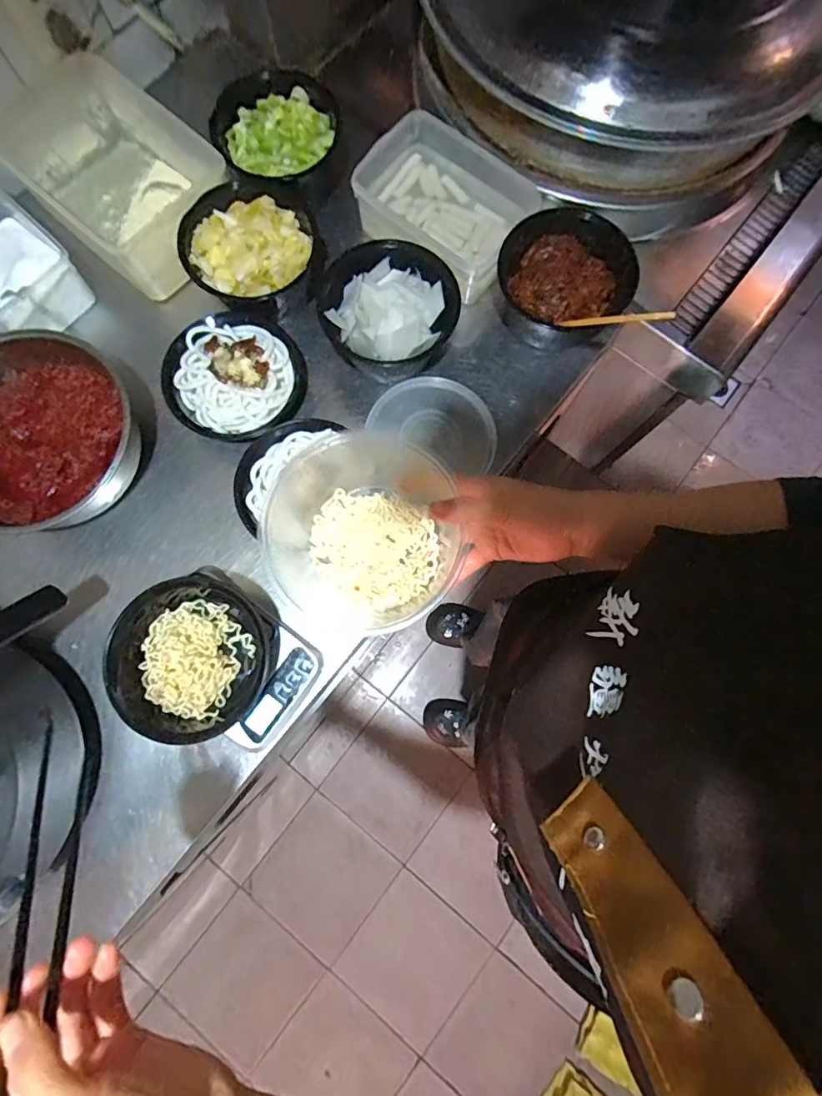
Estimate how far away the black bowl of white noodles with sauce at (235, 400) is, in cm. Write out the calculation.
Endpoints: (160, 377), (308, 377)
True size ≈ 19.0 cm
Size in the image = 308 - 160 = 148 px
Focal length ≈ 490 px
Distance = focal length * true size / size in the image = 490 * 19.0 / 148 = 62.9 cm
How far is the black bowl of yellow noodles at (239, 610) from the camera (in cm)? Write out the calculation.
Endpoints: (103, 659), (278, 659)
True size ≈ 19.8 cm
Size in the image = 278 - 103 = 175 px
Distance = focal length * true size / size in the image = 490 * 19.8 / 175 = 55.4 cm
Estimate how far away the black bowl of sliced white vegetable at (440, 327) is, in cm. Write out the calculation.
Endpoints: (316, 310), (461, 310)
True size ≈ 18.9 cm
Size in the image = 461 - 316 = 145 px
Distance = focal length * true size / size in the image = 490 * 18.9 / 145 = 63.9 cm
